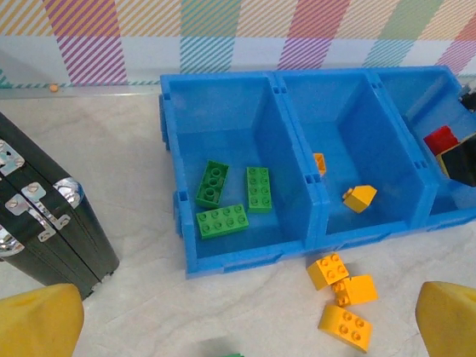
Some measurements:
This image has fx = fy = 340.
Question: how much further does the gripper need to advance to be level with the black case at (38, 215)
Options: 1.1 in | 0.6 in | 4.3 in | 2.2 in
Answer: 4.3 in

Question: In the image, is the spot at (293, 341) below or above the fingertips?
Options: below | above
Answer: below

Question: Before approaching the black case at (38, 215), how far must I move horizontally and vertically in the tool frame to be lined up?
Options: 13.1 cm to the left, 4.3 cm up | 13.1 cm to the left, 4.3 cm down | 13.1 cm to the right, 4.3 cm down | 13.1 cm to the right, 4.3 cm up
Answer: 13.1 cm to the left, 4.3 cm down

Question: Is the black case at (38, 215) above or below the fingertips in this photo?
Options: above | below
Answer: above

